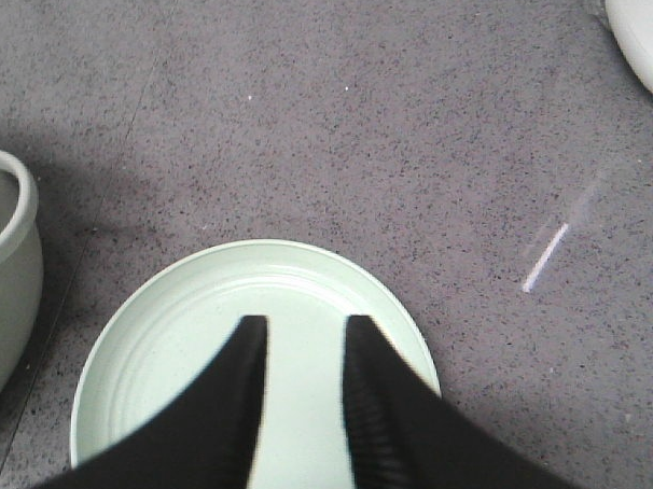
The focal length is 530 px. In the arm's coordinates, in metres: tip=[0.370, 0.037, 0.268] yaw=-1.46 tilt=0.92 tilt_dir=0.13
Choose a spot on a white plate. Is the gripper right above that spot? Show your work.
White plate: at (180, 318)
Going straight down, the gripper lands at: (302, 467)
Gap right in the image ≈ -0.076 m
Gap up in the image ≈ 0.082 m
Image right, in the arm's axes = (cos(yaw), sin(yaw)) = (cos(-1.46), sin(-1.46)) = (0.111, -0.994)
Image up, in the arm's axes = (-sin(yaw), cos(yaw)) = (0.994, 0.111)
Move = gap right × image right + gap up × image up = -0.076 × (0.111, -0.994) + 0.082 × (0.994, 0.111) = (0.073, 0.085) m
New position = tip + move = (0.370, 0.037) + (0.073, 0.085) = (0.443, 0.122) m
Length of the move = √(0.073² + 0.085²) = 0.112 m
Lined up (within 0.02 m)? 0.112 ≥ 0.02, so no
